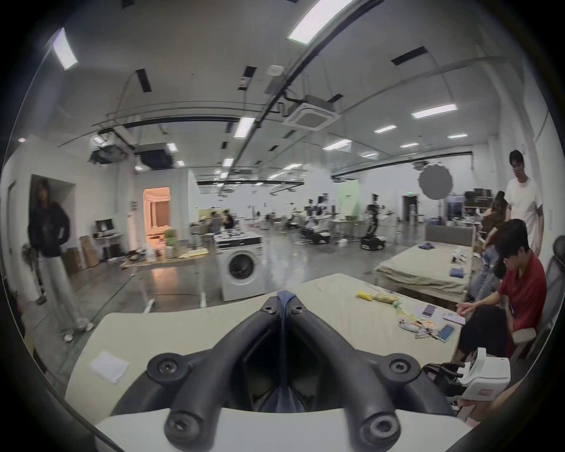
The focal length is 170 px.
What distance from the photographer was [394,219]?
438.6 centimetres

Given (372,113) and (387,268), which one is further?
(372,113)

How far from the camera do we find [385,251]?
12.949 ft

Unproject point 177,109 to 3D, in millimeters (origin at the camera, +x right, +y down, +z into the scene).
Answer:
(-3785, -4222, 4215)

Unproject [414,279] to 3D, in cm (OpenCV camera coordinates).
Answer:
(144.3, 57.9, 140.0)

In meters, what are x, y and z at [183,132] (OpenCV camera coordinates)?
(-4.759, -4.467, 6.224)

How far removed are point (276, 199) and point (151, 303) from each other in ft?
25.573

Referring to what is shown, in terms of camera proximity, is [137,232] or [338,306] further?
[137,232]

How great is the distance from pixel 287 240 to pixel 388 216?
3.662m

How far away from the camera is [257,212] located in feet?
27.749

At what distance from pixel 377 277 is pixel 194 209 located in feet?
23.049

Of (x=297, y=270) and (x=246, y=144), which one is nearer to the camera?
(x=297, y=270)

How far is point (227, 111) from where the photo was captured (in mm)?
5291

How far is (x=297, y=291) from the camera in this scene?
46.88 inches

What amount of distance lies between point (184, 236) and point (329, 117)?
20.510 feet

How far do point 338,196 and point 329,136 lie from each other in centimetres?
382.6

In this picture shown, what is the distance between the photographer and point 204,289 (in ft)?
7.776

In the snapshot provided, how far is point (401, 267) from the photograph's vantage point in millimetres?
1689

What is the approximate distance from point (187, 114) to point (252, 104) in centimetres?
259.3

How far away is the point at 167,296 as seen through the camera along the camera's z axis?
2.007 m

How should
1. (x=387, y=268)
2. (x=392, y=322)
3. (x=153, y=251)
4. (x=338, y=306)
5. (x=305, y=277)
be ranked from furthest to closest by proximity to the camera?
(x=305, y=277), (x=387, y=268), (x=153, y=251), (x=338, y=306), (x=392, y=322)

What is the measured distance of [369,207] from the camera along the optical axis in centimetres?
427.3

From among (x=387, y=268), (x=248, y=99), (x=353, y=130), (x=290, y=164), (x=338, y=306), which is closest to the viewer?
(x=338, y=306)
